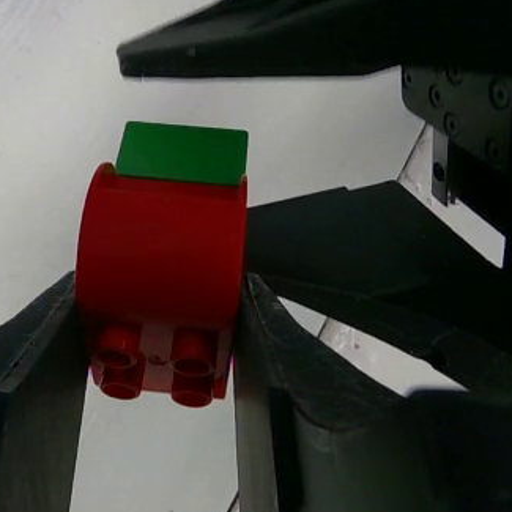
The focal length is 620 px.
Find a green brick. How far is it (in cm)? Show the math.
Position in the image: (156, 152)
Opposite edges: (119, 148), (245, 158)
Apparent size = sqrt((245 - 119)**2 + (158 - 148)**2) = 126 px
Actual size ~ 3.0 cm
Depth = focal length * actual size / apparent size = 620 * 3.0 / 126 = 14.8 cm
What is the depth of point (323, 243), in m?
0.170
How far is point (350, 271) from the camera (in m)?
0.159
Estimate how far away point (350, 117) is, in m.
0.461
